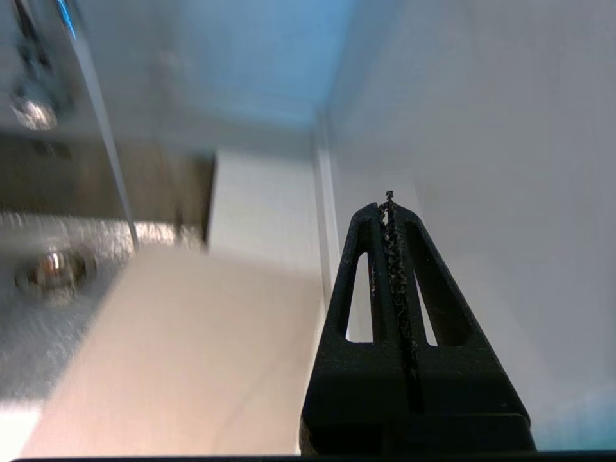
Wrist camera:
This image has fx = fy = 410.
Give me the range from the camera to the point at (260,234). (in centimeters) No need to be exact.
61 centimeters
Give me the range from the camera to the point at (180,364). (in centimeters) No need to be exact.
49 centimeters
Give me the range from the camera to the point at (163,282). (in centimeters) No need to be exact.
54 centimeters
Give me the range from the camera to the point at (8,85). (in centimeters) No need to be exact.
68 centimeters
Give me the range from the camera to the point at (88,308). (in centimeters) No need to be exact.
71 centimeters
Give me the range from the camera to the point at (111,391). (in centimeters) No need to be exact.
46 centimeters
